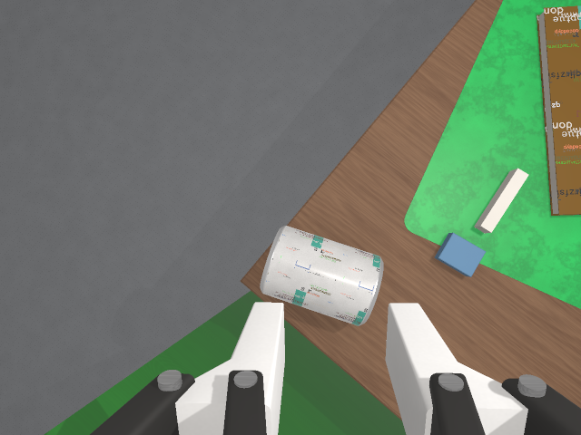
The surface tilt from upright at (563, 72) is 90 deg.
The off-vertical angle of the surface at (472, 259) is 90 deg.
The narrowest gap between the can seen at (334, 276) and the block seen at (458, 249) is 6 centimetres.
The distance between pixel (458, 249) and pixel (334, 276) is 15 centimetres.
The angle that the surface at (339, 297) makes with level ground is 20 deg.
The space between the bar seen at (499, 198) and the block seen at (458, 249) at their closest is 2 centimetres.
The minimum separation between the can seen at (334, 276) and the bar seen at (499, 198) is 11 centimetres.
